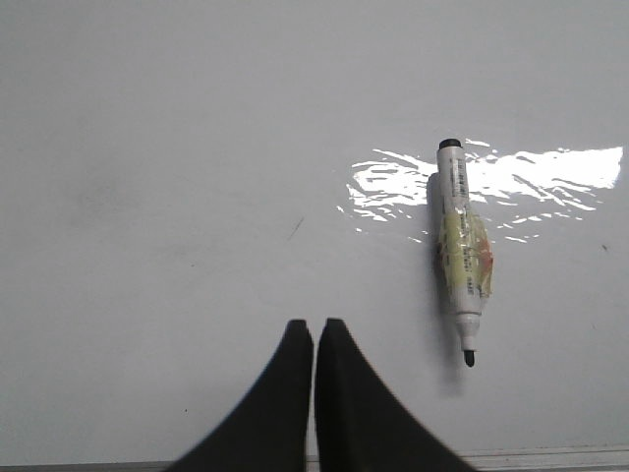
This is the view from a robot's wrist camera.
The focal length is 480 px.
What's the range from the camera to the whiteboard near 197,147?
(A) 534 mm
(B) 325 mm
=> (B)
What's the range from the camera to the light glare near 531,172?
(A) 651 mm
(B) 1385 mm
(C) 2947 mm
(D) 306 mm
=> (D)
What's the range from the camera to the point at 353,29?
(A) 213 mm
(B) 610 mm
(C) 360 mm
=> (C)
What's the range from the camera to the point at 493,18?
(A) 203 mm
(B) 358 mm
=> (B)
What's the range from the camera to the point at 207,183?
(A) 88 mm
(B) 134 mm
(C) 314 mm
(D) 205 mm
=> (C)
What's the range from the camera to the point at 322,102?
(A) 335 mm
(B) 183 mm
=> (A)
